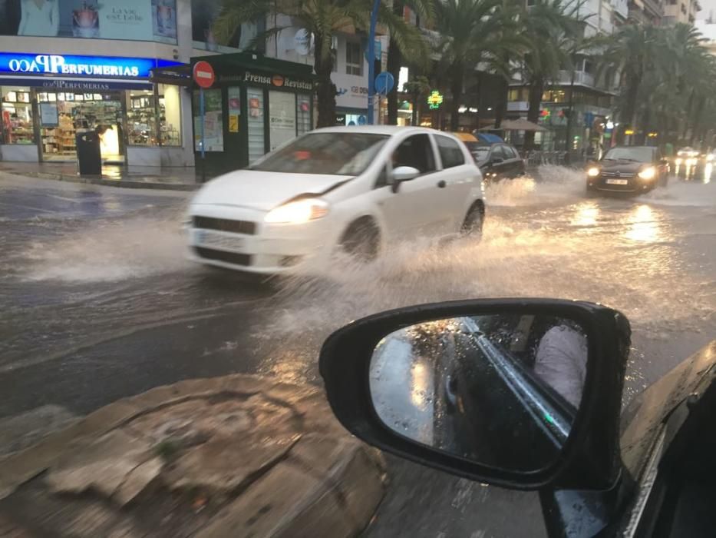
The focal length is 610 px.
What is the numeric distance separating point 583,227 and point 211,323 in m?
8.20

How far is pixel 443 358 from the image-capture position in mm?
1951

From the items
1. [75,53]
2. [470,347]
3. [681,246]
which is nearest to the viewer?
[470,347]

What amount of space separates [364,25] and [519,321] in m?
19.2

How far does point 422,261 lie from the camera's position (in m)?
7.27

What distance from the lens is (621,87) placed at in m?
52.2

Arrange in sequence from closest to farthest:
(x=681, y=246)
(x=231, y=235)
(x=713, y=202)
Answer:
(x=231, y=235)
(x=681, y=246)
(x=713, y=202)

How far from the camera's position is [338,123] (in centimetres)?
2894

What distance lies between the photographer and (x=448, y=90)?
131 ft

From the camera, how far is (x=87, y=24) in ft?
71.8

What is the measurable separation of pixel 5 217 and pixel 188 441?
9.32 meters

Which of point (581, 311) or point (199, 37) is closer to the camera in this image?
point (581, 311)

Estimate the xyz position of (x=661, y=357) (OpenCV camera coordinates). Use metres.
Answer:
(2.23, 0.65, 4.51)

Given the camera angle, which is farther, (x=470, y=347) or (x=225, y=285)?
(x=225, y=285)

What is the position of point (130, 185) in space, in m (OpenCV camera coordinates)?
(-6.17, -2.26, 16.67)

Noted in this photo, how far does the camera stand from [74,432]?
10.1 ft

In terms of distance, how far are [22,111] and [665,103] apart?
155 ft

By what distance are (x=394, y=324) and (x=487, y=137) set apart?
18759 millimetres

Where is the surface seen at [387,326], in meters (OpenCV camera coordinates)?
(0.07, 0.13, 1.45)

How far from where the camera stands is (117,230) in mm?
9516

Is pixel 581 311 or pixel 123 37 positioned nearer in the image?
pixel 581 311

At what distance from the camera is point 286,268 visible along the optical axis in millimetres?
5812

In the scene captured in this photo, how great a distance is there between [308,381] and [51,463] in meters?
1.59
